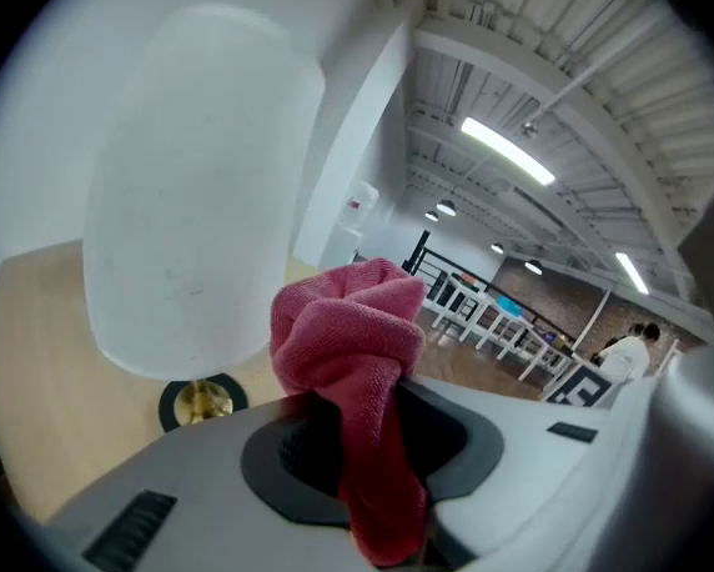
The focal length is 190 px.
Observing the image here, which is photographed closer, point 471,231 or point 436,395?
point 436,395

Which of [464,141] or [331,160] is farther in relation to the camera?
[464,141]

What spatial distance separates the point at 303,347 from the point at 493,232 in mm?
5890

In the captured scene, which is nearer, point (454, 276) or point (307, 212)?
point (307, 212)

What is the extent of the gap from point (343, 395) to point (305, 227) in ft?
4.19

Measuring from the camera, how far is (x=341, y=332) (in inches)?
3.25

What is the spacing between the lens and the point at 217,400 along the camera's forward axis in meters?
0.20

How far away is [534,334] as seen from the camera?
2.20m

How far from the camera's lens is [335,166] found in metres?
1.14

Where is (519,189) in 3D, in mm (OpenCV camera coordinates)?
(3012, -1794, 2560)

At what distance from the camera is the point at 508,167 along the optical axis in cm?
218.4

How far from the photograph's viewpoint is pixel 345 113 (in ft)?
2.92

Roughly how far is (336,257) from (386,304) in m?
1.86

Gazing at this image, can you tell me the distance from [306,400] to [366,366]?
3.2 cm

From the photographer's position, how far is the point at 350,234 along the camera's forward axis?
1.82m

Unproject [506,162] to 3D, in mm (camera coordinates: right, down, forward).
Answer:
(2330, -1934, 2132)

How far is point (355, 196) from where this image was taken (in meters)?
1.73
